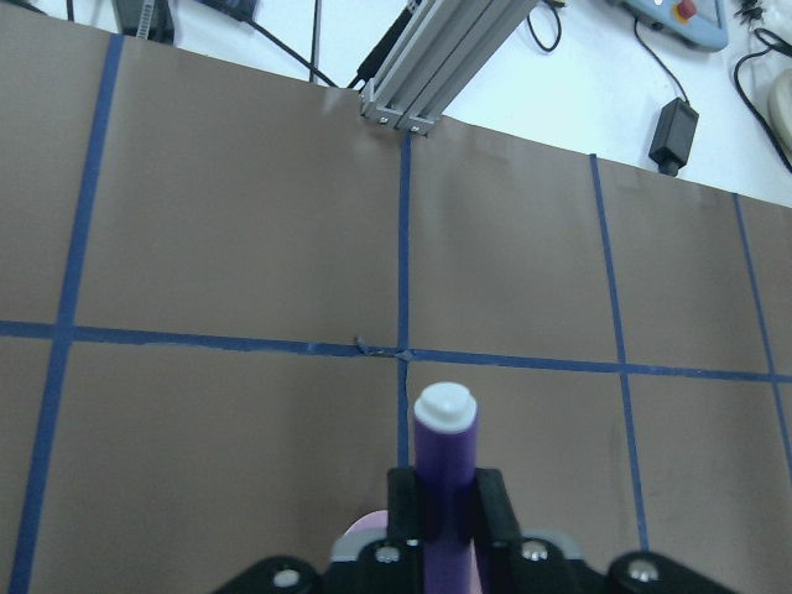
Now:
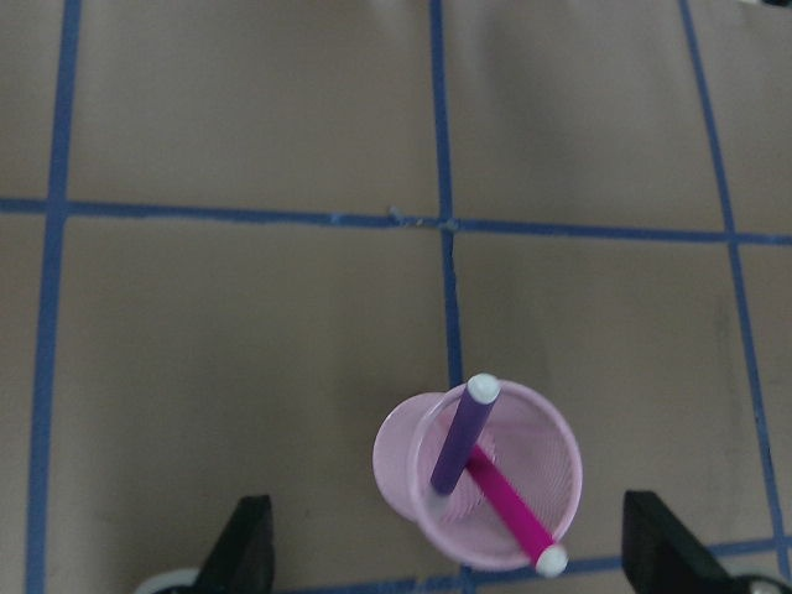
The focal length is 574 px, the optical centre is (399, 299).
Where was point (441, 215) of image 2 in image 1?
[399, 346]
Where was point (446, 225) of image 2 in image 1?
[402, 355]
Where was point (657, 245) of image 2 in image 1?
[567, 374]
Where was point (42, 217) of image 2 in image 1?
[50, 341]
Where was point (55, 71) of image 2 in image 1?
[69, 204]
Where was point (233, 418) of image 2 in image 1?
[213, 530]
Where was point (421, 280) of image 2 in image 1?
[380, 402]
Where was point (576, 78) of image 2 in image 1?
[508, 232]
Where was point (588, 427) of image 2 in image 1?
hidden
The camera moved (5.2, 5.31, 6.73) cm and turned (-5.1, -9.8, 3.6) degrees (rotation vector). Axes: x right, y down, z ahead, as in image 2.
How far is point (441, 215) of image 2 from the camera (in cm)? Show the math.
Same point in image 1: (399, 346)
Lens distortion: small
Corrected for the turn = (399, 346) rotated by (5.1, 9.8, -3.6) degrees = (499, 292)
Parallax in y = 292 − 215 = 77 px
Pixels from centre = 292 − 299 = -7 px
Depth = (focal length × move down − pixels from centre × move ahead) ÷ parallax = (574 × 5.31 − (-7) × 6.73) ÷ 77 = (3047.94 − (-47.11)) ÷ 77 = 3095.05 ÷ 77 = 40.2 cm
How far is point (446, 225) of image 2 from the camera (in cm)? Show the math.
Same point in image 1: (402, 355)
Lens distortion: small
Corrected for the turn = (402, 355) rotated by (5.1, 9.8, -3.6) degrees = (503, 301)
Parallax in y = 301 − 225 = 76 px
Pixels from centre = 301 − 299 = 2 px
Depth = (focal length × move down − pixels from centre × move ahead) ÷ parallax = (574 × 5.31 − 2 × 6.73) ÷ 76 = (3047.94 − 13.46) ÷ 76 = 3034.48 ÷ 76 = 39.9 cm
